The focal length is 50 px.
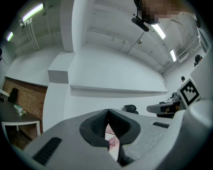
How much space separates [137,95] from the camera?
127.1 cm

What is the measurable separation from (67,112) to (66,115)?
1.88 inches

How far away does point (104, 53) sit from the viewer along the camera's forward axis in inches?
54.82

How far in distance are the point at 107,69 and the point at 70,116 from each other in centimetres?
120.4

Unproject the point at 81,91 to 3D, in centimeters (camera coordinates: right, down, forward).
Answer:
(-49.7, 14.1, 90.0)

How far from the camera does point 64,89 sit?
65.8 cm

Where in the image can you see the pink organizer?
(113, 144)

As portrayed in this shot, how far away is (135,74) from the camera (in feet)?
4.613

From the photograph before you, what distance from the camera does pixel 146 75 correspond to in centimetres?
163.3

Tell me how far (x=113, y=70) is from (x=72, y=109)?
116.0 cm

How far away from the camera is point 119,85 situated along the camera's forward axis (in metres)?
1.031

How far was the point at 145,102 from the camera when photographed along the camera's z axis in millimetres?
1254

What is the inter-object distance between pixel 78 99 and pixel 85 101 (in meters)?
0.129

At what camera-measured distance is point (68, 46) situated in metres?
0.704

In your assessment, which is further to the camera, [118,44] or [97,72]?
[118,44]

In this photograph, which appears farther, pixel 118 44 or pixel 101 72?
pixel 118 44

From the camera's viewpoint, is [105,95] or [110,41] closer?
[105,95]

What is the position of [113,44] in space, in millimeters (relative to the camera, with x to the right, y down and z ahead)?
(255, -1486, 1586)
